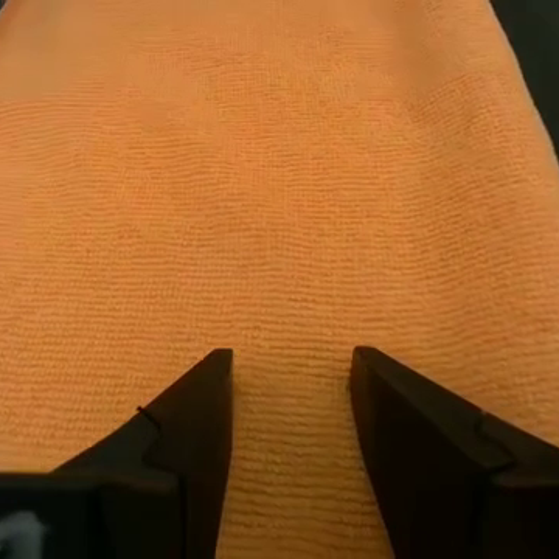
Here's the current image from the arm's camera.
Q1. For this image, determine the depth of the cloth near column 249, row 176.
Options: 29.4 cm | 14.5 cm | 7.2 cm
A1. 14.5 cm

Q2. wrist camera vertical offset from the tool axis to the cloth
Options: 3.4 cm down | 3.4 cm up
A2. 3.4 cm up

